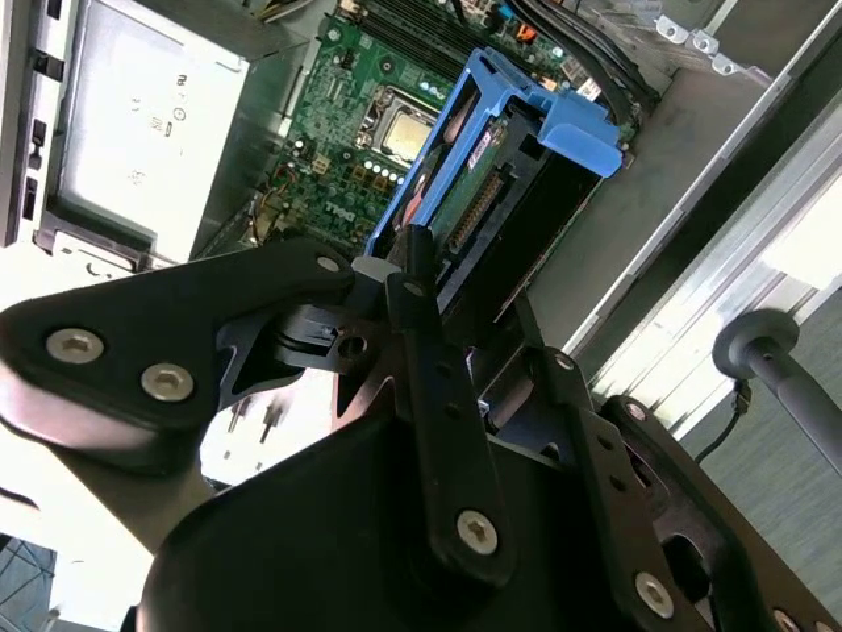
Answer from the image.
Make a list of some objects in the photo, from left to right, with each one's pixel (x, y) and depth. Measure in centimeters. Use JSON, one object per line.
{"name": "green circuit board", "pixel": [333, 184], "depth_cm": 43.1}
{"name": "black memory slot", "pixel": [412, 46], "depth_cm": 37.4}
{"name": "green circuit board", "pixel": [476, 187], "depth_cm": 13.3}
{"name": "black cable bundle", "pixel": [597, 54], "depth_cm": 31.5}

